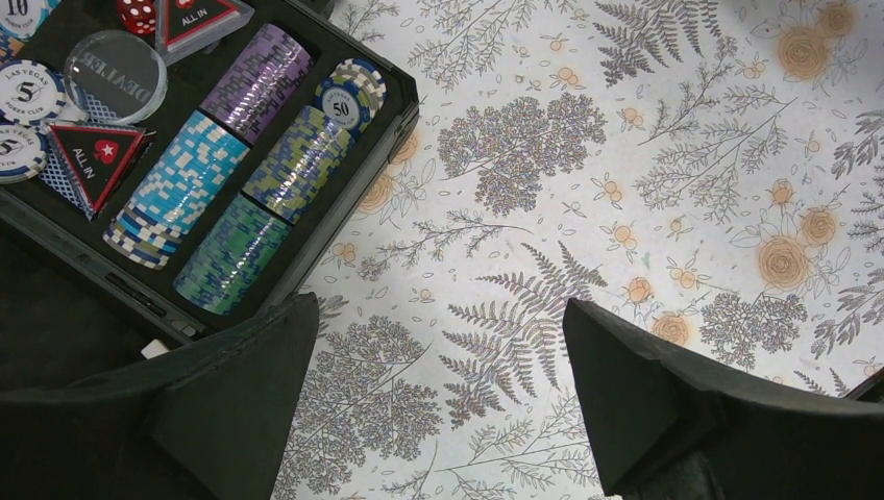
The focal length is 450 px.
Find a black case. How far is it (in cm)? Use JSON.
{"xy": [41, 216], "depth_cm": 27.2}
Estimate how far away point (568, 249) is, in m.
0.338
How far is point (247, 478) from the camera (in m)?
0.103
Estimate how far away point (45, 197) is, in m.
0.278
